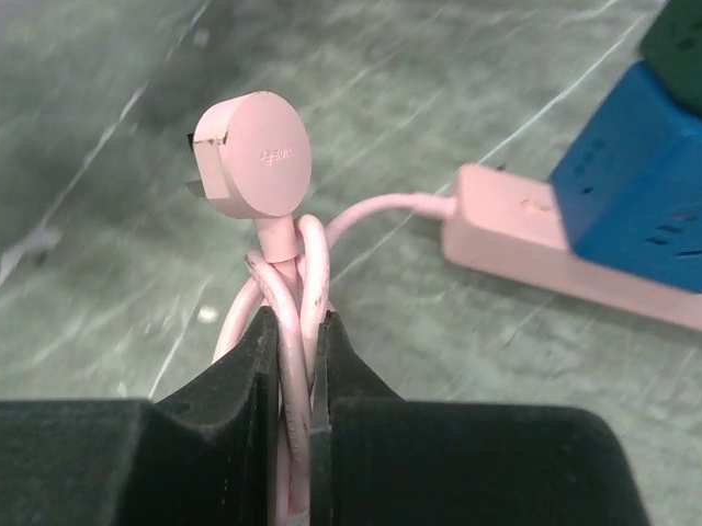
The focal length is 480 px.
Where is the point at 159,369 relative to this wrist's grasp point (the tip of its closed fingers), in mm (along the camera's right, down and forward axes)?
(-67, 28, 50)

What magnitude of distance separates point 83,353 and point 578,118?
0.277m

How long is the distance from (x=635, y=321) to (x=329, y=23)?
0.727 ft

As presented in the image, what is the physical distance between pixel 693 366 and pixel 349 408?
0.907 feet

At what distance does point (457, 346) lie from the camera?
0.226 m

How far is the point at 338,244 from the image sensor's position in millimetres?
227

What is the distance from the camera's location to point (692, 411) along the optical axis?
0.791 feet

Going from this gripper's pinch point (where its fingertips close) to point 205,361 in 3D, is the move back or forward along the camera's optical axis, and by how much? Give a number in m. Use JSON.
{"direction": "forward", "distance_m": 0.054}

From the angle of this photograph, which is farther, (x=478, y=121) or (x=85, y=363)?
(x=478, y=121)

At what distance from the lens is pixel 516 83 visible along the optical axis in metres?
0.268

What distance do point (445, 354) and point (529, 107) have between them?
0.474 ft

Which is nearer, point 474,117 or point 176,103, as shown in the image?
point 176,103

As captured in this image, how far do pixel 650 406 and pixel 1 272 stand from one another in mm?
306

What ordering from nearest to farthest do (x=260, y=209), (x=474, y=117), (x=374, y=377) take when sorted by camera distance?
(x=374, y=377), (x=260, y=209), (x=474, y=117)

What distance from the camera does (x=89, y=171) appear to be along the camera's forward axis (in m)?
0.212

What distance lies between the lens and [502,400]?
0.764 feet

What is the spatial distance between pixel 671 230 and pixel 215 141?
16.3 cm

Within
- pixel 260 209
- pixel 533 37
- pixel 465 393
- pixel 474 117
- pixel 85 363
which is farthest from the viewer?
pixel 533 37

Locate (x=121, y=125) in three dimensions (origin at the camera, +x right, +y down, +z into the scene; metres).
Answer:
(-0.110, -0.066, 0.220)

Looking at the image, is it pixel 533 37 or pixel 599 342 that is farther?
pixel 533 37

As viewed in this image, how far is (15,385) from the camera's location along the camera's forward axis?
7.33 inches

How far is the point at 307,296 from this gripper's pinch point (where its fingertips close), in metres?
0.020

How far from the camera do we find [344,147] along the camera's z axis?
0.785 ft

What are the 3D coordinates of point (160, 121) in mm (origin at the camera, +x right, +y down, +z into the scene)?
(-92, -69, 224)

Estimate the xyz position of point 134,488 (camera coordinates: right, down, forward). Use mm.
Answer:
(-15, 15, 32)

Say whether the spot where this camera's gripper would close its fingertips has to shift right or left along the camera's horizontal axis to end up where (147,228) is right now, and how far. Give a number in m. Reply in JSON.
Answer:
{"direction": "left", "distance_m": 0.078}

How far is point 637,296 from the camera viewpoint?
0.702ft
